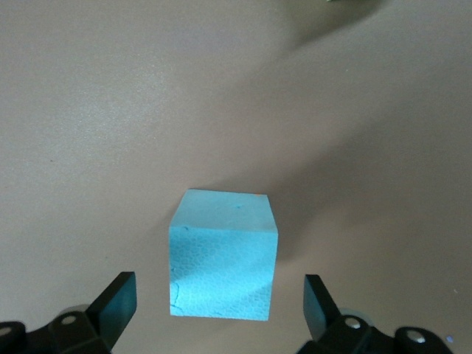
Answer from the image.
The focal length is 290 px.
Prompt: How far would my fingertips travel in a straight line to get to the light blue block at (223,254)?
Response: Approximately 2.4 cm.

